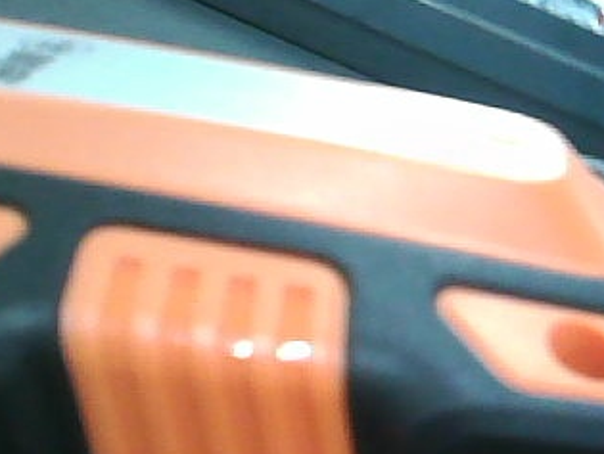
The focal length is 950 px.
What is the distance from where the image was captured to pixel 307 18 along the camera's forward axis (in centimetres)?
81.4

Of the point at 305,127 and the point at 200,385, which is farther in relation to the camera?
the point at 305,127

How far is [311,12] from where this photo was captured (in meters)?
0.81

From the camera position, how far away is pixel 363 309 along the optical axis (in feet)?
0.22

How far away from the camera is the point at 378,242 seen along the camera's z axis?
0.07 m

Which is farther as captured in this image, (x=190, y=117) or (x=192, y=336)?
(x=190, y=117)

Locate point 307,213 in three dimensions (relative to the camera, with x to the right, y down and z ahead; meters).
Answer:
(0.000, -0.001, 0.073)

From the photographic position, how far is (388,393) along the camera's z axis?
63mm

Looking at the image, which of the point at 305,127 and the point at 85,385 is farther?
the point at 305,127

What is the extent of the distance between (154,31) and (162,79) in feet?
2.26

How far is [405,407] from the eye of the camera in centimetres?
6.2

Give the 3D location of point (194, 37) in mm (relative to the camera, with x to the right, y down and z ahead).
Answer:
(-84, -151, 778)

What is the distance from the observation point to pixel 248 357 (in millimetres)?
64

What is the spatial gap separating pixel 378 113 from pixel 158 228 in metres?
0.03

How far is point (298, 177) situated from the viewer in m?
0.08

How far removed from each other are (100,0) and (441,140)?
28.85 inches

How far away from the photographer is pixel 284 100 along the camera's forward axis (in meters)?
0.09

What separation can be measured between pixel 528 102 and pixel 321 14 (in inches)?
7.42

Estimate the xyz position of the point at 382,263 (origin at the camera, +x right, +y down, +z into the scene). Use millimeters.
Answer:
(6, 3, 69)

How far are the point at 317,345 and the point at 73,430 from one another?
0.02 meters

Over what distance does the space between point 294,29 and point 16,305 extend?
0.78 m
